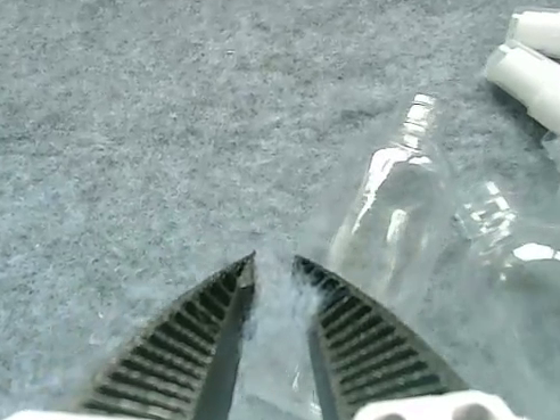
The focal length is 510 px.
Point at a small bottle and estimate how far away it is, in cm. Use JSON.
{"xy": [384, 249], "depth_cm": 18.2}
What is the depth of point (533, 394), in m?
0.161
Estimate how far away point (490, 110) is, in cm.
20.0
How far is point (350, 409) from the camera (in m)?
0.080
